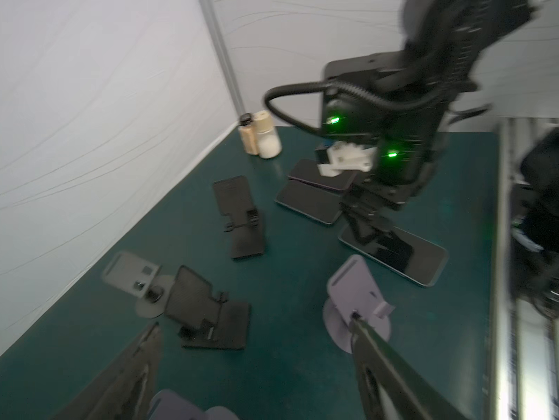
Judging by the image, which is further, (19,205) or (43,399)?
(19,205)

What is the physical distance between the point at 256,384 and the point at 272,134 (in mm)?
516

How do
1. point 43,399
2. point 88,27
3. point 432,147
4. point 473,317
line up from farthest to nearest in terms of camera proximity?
1. point 88,27
2. point 43,399
3. point 473,317
4. point 432,147

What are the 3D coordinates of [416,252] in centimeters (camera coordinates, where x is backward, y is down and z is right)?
(-39.6, 6.2, 21.1)

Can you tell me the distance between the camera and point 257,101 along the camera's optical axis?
2.715ft

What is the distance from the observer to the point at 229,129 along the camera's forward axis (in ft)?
2.81

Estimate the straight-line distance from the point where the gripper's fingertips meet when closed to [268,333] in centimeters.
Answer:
29.6

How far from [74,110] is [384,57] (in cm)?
59.2

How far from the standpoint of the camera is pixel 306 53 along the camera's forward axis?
0.64 meters

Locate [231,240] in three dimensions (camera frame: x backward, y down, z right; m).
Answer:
(-0.500, 0.060, -0.107)

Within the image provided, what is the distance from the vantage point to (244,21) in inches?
25.76

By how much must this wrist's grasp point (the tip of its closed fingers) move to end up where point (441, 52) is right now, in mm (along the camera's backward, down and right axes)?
(-94, -160, 134)

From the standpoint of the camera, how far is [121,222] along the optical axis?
597 millimetres

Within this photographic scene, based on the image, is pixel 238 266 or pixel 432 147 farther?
pixel 238 266

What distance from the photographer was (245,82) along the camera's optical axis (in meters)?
0.80

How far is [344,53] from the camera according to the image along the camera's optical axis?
60.0 cm

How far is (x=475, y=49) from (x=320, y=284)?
0.32 m

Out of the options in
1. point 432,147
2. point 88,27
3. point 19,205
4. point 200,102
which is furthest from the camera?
point 200,102

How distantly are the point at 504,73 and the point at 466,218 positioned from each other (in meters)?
0.31

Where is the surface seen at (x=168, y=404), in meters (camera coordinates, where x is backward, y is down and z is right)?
(-0.227, 0.178, -0.110)

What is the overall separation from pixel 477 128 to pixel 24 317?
1.10 m

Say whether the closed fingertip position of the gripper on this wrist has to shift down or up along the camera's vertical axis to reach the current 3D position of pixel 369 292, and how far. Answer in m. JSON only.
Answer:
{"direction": "down", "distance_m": 0.045}

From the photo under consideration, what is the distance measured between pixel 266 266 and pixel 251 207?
0.350 ft

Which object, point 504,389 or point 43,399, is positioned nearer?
point 504,389

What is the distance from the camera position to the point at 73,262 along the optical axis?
520 mm

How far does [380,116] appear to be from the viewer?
244mm

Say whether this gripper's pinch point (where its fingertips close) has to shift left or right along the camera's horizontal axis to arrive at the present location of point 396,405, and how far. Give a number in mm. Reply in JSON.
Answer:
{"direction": "right", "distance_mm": 44}
